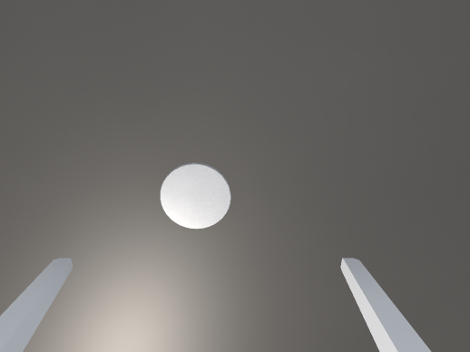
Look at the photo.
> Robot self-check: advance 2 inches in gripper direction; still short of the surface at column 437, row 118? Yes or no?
No
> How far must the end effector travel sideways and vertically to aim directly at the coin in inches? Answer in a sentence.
It needs 0.2 inches left and 0.7 inches up.
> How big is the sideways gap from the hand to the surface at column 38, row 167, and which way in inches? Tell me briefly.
Just about 2.3 inches left.
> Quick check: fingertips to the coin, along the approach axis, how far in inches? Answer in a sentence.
It's 0.7 inches.
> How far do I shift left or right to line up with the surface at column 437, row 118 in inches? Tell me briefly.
From here, 3.0 inches right.
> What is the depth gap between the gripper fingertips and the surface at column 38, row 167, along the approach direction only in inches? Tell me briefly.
Approximately 0.7 inches.
